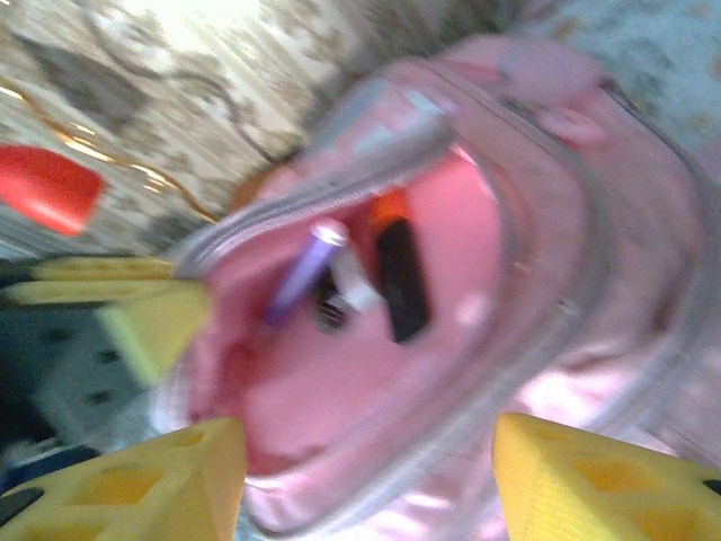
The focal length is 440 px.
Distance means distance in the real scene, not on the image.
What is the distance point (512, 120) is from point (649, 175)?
0.270 feet

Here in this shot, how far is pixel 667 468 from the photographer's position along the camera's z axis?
2.64 inches

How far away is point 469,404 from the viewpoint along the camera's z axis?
0.190 m

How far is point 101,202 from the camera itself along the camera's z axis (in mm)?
697

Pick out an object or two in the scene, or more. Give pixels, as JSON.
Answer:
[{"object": "purple stick", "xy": [299, 272]}]

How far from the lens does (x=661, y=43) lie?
0.338 metres

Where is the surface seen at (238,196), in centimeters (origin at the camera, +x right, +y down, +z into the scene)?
(-19.0, -11.1, 66.7)

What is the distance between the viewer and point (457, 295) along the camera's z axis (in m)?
0.207

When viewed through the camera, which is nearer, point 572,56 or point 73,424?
point 73,424

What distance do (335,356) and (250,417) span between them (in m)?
0.068

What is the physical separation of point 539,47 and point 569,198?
0.584 feet

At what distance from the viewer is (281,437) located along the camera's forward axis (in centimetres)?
23.7

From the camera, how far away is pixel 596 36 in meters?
0.381

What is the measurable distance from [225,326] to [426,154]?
154 mm

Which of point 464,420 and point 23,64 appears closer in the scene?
point 464,420

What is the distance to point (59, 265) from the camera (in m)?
0.178

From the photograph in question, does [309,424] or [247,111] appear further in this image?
[247,111]

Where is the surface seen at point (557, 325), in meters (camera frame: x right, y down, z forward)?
(0.083, 0.024, 0.187)
